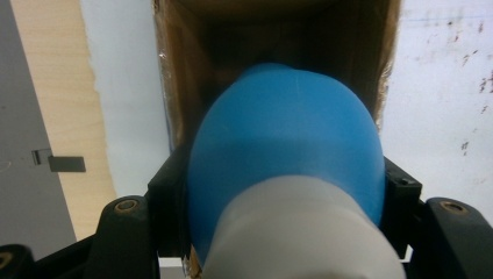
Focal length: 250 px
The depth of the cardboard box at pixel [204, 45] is 195 mm.
